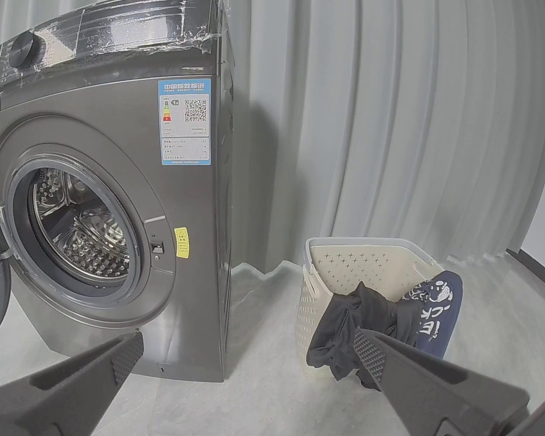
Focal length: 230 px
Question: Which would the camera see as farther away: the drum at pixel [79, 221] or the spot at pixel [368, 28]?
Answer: spot at pixel [368, 28]

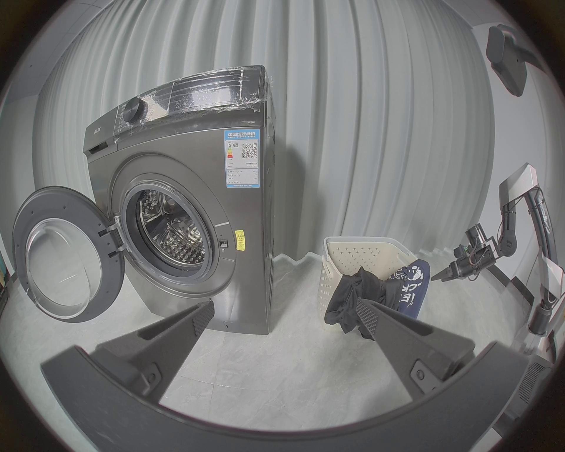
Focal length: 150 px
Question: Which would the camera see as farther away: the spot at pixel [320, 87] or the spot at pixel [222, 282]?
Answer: spot at pixel [320, 87]

